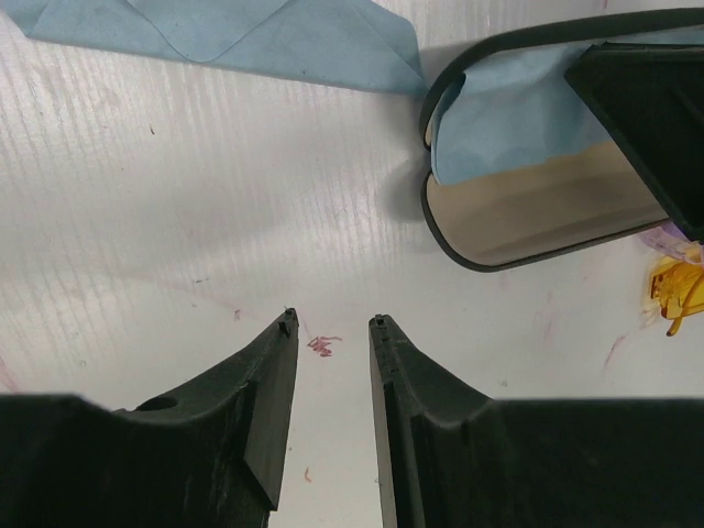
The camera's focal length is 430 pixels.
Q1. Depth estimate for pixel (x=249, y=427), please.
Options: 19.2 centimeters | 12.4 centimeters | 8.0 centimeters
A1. 8.0 centimeters

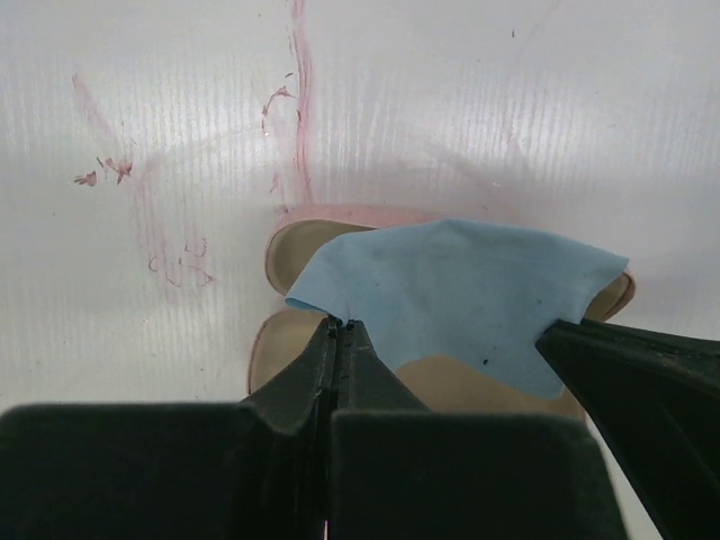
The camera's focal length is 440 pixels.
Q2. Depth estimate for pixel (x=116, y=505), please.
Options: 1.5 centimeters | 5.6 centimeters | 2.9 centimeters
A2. 2.9 centimeters

